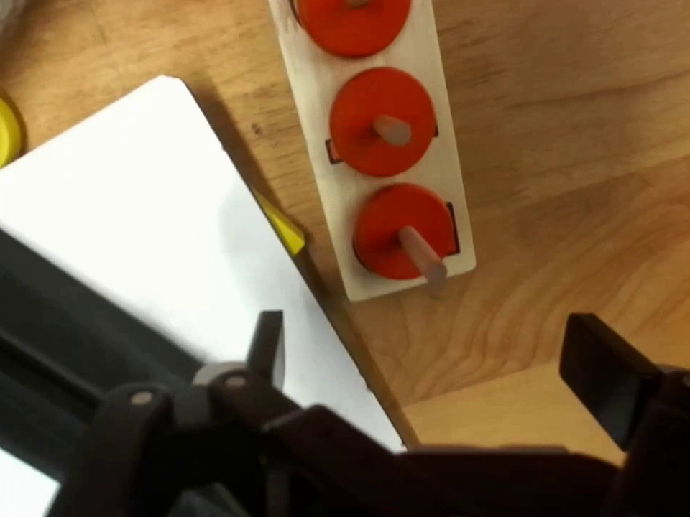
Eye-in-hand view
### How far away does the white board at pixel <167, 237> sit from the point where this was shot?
Roughly 18.5 cm from the viewpoint.

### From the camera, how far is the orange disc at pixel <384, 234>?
Around 19.9 cm.

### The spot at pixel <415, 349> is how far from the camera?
I'd estimate 23.8 cm.

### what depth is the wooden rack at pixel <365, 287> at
I'd say 21.1 cm.

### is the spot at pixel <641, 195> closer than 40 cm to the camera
yep

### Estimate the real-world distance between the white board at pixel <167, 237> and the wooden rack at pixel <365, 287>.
It comes to 7.8 cm.

